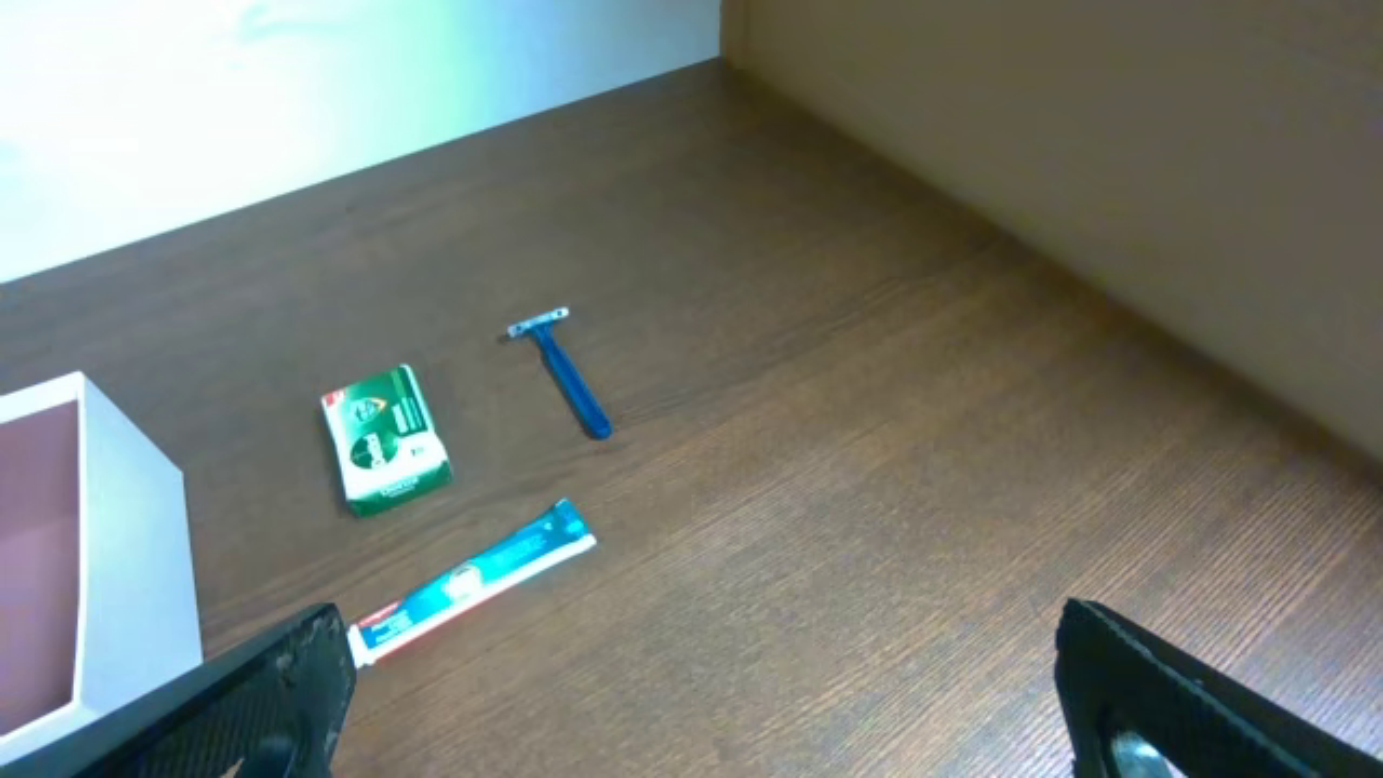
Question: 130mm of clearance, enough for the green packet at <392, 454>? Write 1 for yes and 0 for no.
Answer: 1

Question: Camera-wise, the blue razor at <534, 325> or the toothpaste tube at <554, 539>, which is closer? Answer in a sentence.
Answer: When the blue razor at <534, 325> and the toothpaste tube at <554, 539> are compared by distance to the camera, the closer is the toothpaste tube.

